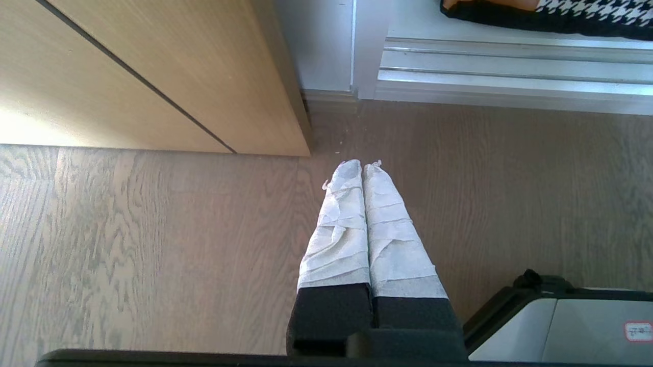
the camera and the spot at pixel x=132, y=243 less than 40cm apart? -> No.
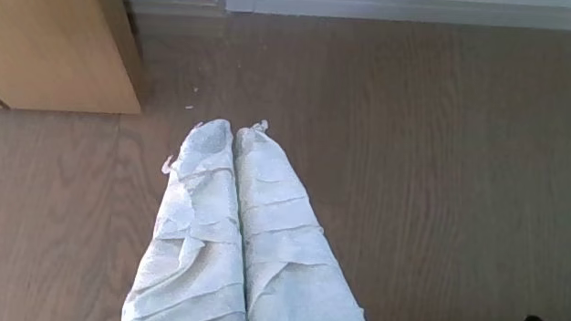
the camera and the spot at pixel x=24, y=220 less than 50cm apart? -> No.
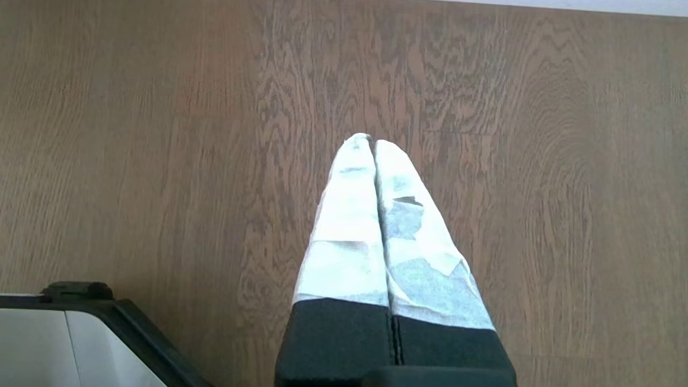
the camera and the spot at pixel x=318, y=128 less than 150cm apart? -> Yes.
